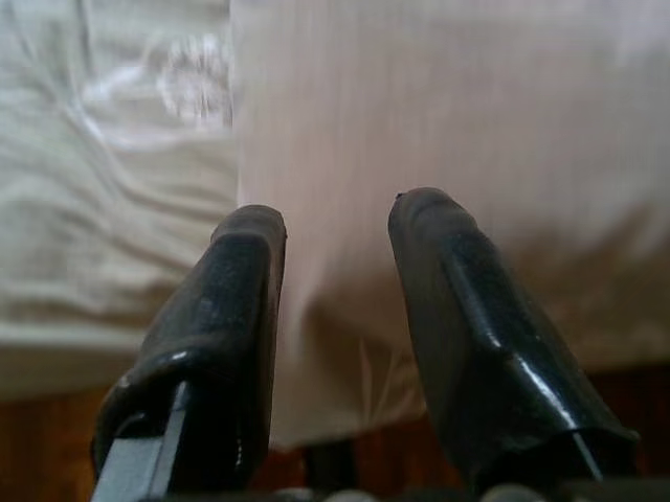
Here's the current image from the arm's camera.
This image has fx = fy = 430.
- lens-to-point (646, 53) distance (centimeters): 15.2
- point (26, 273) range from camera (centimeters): 28.0
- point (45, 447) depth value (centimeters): 84.7
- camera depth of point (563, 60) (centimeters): 15.6
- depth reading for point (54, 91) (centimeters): 30.3
